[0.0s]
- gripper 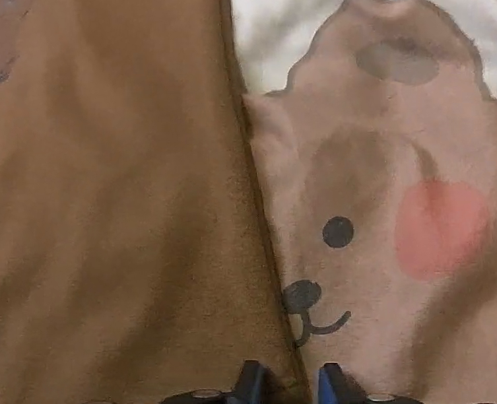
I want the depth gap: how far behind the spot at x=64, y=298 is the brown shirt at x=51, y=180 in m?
Around 0.04m deeper.
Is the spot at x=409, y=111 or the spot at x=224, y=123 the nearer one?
The nearer one is the spot at x=409, y=111.
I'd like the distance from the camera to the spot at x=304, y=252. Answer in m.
Estimated at 0.16m.
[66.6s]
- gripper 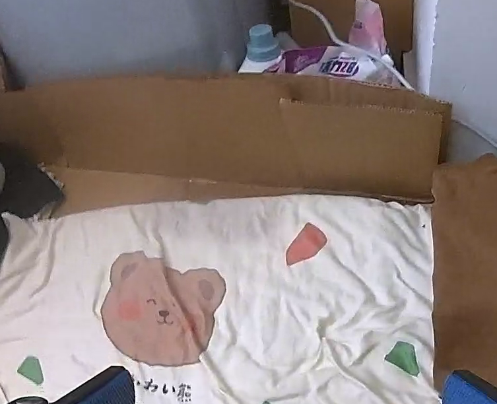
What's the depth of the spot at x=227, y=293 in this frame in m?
Roughly 0.67m.
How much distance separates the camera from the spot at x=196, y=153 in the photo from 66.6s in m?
About 0.82m from the camera.
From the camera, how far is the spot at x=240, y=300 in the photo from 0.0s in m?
I'd estimate 0.17m.
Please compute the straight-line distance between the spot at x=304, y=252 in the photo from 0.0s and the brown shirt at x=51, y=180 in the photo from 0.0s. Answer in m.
Looks like 0.14m.
